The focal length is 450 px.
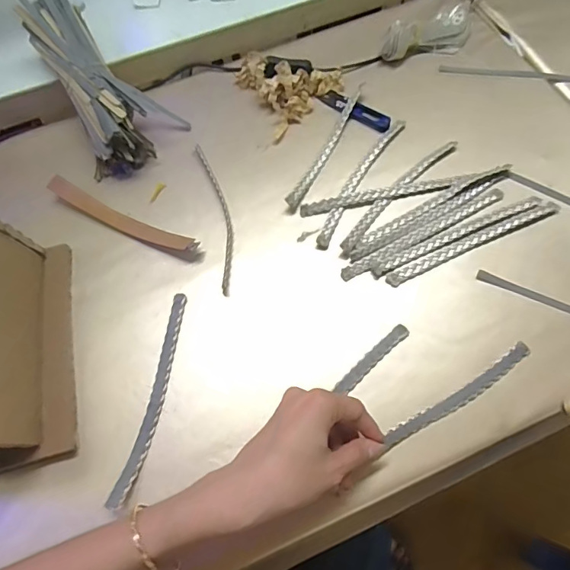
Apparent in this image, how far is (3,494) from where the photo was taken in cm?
37.4

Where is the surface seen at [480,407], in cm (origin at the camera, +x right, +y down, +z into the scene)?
(16.5, 10.3, 38.3)

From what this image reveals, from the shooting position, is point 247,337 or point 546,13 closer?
point 247,337

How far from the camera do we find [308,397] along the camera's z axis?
0.32 m

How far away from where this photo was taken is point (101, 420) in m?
0.40

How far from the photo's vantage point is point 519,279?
0.43 metres

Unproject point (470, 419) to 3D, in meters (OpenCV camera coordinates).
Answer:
(0.155, 0.112, 0.379)

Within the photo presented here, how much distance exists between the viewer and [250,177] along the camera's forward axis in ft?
1.65

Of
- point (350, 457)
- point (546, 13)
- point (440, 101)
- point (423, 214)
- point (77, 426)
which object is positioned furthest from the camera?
point (546, 13)

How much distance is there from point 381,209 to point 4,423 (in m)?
0.39

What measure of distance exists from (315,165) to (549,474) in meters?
0.83

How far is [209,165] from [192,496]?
1.126 ft

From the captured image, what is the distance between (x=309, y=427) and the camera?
1.025ft

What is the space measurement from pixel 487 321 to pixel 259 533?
270 millimetres

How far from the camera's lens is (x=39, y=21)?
0.50m

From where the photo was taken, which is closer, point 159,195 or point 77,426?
point 77,426

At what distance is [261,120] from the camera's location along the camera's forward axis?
1.767ft

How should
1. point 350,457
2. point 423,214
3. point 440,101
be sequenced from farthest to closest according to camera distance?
point 440,101 > point 423,214 > point 350,457

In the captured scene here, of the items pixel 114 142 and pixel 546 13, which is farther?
pixel 546 13

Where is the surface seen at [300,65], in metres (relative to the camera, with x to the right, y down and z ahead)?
(0.018, -0.258, 0.535)

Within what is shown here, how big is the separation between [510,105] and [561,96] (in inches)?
2.65

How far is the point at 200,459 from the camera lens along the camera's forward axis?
383 millimetres

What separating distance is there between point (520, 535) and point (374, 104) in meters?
0.90
